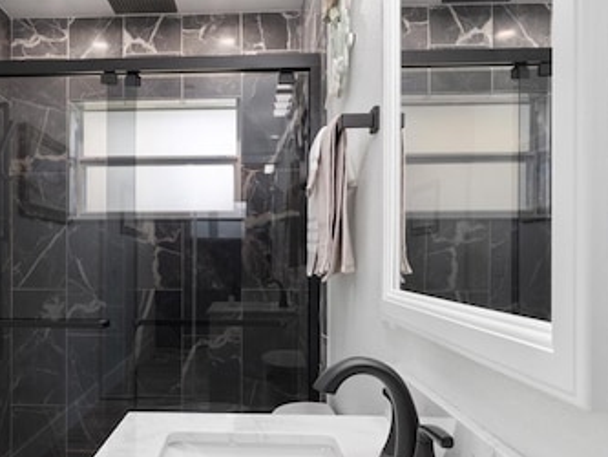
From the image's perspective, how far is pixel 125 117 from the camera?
2059 millimetres

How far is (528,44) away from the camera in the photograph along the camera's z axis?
2.11ft

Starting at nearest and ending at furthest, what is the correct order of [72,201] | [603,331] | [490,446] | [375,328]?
[603,331], [490,446], [375,328], [72,201]

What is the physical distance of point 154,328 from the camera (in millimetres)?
2044

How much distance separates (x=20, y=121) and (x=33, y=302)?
0.71 meters

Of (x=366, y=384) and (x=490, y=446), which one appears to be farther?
(x=366, y=384)

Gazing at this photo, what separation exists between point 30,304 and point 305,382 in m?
1.11

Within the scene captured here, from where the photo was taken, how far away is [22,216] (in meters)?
1.99

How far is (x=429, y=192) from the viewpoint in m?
0.95

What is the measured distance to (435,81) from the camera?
0.92 meters

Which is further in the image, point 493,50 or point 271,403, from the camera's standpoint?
point 271,403

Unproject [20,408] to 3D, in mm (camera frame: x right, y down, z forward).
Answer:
(-1119, 713, 1987)

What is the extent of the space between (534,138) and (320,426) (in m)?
0.66

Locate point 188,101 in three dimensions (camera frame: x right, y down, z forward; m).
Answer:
(-0.45, -0.48, 2.08)

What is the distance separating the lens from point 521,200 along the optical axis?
66 cm

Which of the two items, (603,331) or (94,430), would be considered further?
(94,430)

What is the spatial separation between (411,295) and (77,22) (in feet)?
8.67

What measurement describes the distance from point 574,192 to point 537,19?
208 mm

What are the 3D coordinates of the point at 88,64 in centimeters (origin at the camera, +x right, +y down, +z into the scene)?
(-84, -63, 204)

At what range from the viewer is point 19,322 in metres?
1.99

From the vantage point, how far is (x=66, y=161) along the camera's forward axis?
2.01 m

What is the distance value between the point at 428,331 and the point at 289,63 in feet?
4.91

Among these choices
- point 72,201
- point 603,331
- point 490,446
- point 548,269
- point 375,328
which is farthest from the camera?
point 72,201
